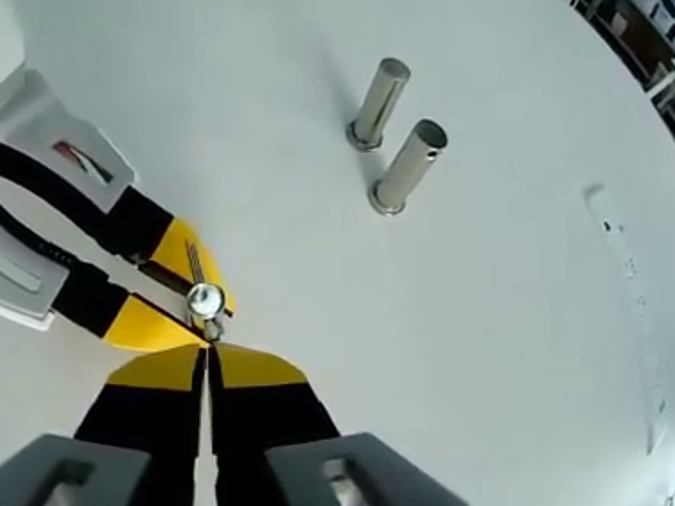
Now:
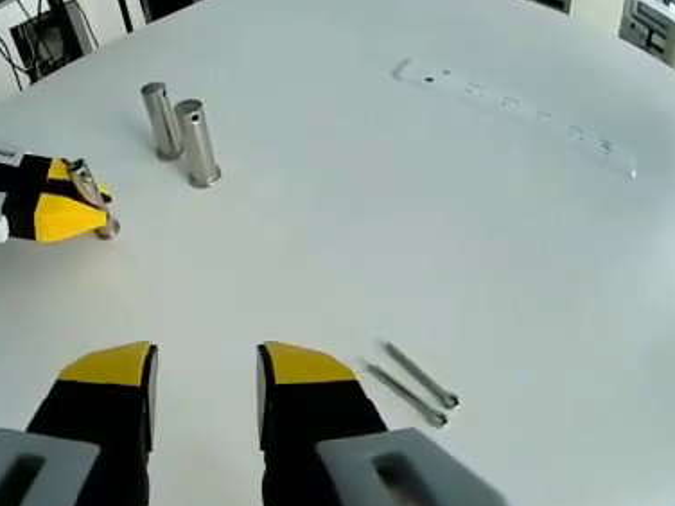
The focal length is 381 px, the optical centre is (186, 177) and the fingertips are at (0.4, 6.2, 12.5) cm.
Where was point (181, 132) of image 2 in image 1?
[401, 144]
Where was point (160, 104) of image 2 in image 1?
[392, 91]
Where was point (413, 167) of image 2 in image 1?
[552, 326]
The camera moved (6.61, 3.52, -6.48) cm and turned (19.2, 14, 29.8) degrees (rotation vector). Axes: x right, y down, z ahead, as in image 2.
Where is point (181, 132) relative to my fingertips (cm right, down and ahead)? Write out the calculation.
Match in image 1: (401, 144)
Lens distortion: too large to triangulate
Depth by eye: about 26.4 cm
Right of the camera = (x - centre x) * depth / focal length = (181 - 186) * 26.4 / 381 = -0.3 cm
Down from the camera = (y - centre y) * depth / focal length = (132 - 177) * 26.4 / 381 = -3.1 cm
Offset = (right, down, depth) - fingertips = (-0.3, -3.1, 26.4) - (0.4, 6.2, 12.5) = (-0.7, -9.3, 13.9) cm
If I closed now, would that point be between the fingertips? no
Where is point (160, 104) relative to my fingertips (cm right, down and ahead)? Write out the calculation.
Match in image 1: (392, 91)
Lens distortion: too large to triangulate
Depth by eye: about 29.0 cm
Right of the camera = (x - centre x) * depth / focal length = (160 - 186) * 29.0 / 381 = -2.0 cm
Down from the camera = (y - centre y) * depth / focal length = (104 - 177) * 29.0 / 381 = -5.6 cm
Offset = (right, down, depth) - fingertips = (-2.0, -5.6, 29.0) - (0.4, 6.2, 12.5) = (-2.4, -11.8, 16.5) cm
If I closed now, would that point be between the fingertips? no
